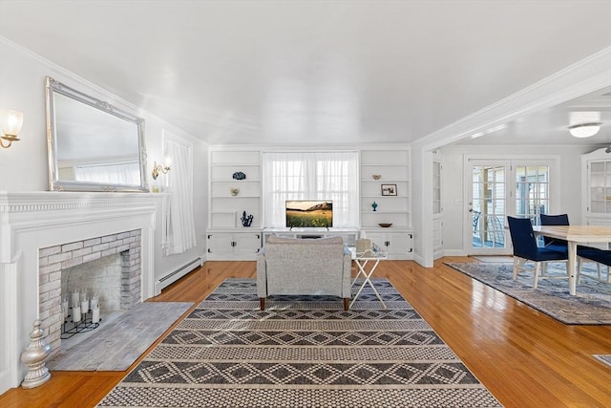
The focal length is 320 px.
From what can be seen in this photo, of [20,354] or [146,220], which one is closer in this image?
[20,354]

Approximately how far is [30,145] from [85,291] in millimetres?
1815

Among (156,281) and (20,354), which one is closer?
(20,354)

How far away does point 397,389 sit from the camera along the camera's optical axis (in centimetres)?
216

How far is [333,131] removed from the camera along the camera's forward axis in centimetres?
524

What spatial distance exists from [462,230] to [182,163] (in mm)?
5711

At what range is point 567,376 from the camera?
2322 millimetres

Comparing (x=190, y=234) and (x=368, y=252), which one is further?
(x=190, y=234)

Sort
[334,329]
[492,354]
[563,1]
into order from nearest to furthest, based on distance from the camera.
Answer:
[563,1]
[492,354]
[334,329]

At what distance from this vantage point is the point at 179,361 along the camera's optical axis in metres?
2.52

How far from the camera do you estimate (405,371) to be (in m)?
2.39

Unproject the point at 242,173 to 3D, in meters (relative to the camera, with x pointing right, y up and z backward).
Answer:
(-1.29, 0.63, -6.57)

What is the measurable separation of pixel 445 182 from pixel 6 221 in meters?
6.85

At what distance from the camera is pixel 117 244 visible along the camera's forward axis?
3.43 metres

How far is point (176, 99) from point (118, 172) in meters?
1.01

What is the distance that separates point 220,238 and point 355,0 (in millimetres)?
5396

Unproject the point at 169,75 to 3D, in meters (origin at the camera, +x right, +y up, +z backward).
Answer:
(-1.21, 1.14, -2.84)

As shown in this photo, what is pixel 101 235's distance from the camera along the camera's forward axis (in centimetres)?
314

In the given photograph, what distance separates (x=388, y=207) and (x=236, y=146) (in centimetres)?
341

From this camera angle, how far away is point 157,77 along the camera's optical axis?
289 centimetres

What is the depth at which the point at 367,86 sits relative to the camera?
3.10 metres

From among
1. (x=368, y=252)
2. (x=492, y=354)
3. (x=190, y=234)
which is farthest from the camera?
(x=190, y=234)

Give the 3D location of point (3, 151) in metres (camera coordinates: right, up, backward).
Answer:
(-2.09, 0.36, -2.21)
